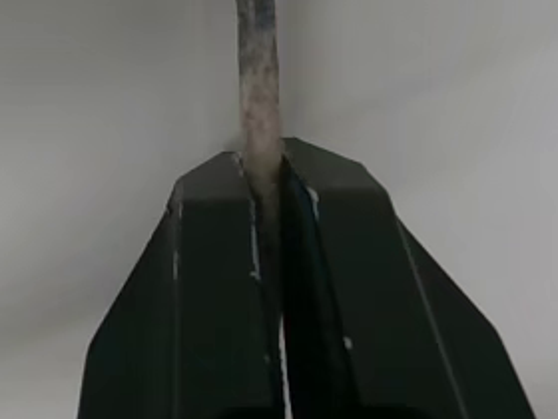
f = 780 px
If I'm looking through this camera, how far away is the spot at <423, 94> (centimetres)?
Somewhere near 11.5 cm.
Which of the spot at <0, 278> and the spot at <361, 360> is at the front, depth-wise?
The spot at <361, 360> is closer.
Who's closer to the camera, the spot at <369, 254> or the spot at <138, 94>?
I'd say the spot at <369, 254>.
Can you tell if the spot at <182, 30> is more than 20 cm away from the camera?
Nope
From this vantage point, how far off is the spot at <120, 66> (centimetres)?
I'd say 10.0 cm.
